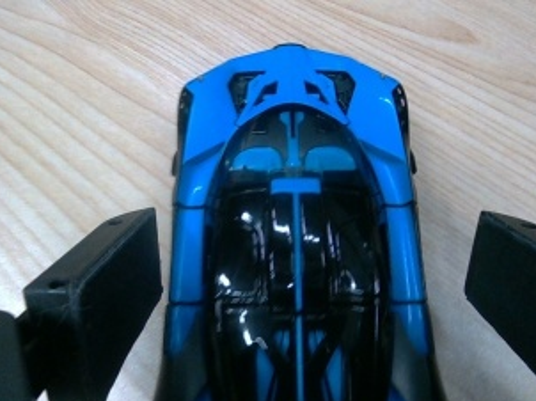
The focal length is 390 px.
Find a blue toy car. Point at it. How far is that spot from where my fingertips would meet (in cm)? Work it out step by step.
Where the fingertips would meet: pixel (304, 235), depth: about 11.2 cm
Blue toy car: pixel (297, 348), depth: about 7.4 cm
Forward = object depth - fingertip depth = 7.4 - 11.2 = -3.8 cm
Right of the fingertips: about -0.4 cm
Down from the fingertips: about 2.0 cm
Total distance = sqrt(forward^2 + right^2 + down^2) = sqrt((-3.8)^2 + (-0.4)^2 + 2.0^2) = 4.3 cm
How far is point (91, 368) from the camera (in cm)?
6.4
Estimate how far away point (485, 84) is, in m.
0.143
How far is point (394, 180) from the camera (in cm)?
8.7
